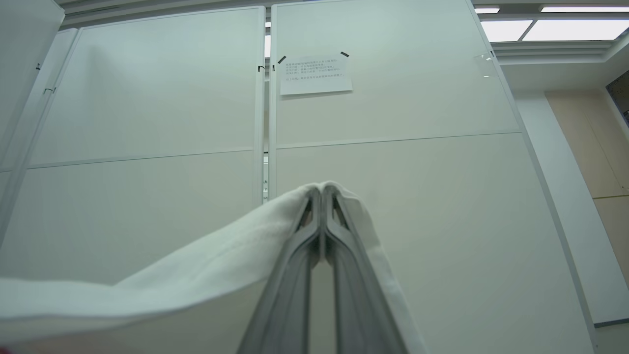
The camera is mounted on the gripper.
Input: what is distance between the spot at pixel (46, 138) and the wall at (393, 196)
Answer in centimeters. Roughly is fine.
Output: 139 cm
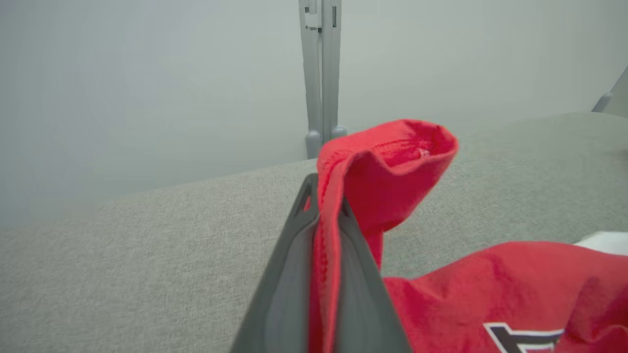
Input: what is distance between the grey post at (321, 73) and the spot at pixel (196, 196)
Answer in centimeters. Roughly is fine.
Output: 37 cm
